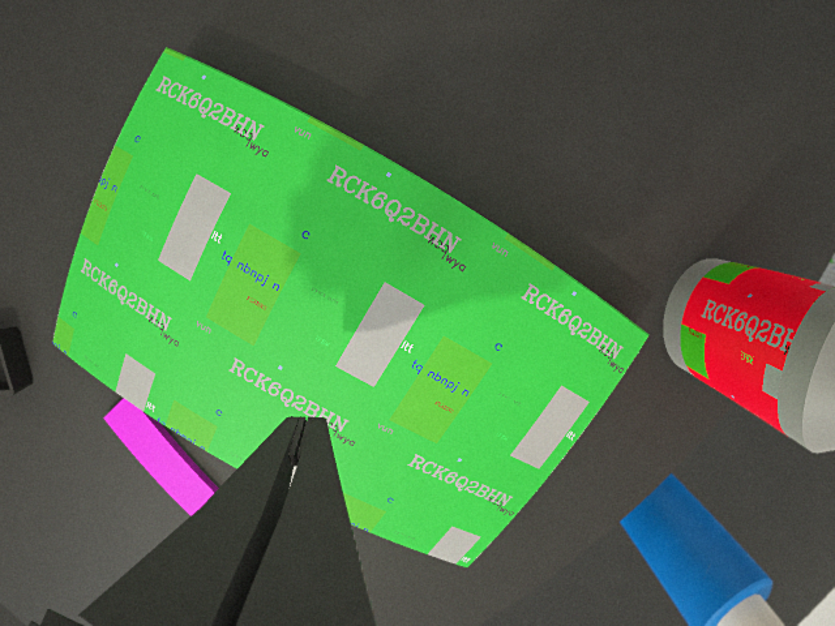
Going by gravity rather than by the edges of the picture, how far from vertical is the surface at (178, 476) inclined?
90 degrees
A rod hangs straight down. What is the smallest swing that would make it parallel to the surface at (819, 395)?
34 degrees
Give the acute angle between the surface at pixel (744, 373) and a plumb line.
0 degrees
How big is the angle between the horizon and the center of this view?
76 degrees
